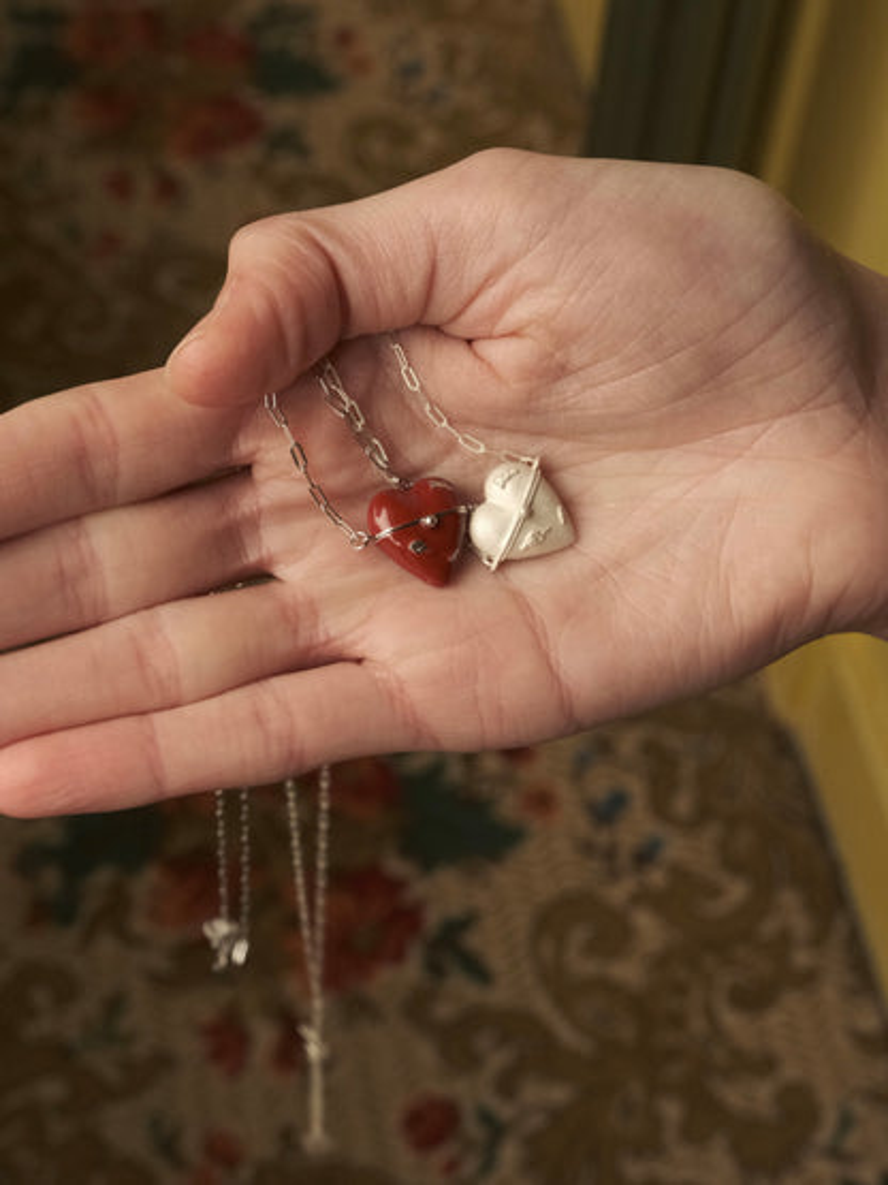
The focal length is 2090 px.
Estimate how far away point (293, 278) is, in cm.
29.7
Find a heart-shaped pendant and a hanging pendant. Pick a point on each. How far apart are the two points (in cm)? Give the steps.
Heart-shaped pendant: pixel (419, 528), depth ≈ 31.8 cm
Hanging pendant: pixel (519, 515), depth ≈ 31.8 cm
Offset across the image ≈ 1.5 cm
Depth offset = 31.8 - 31.8 = 0.0 cm
Straight-line distance = √(offset across the image² + depth offset²) = √(1.5² + 0.0²) = 1.5 cm
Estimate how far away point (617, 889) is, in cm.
44.8
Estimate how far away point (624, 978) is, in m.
0.435
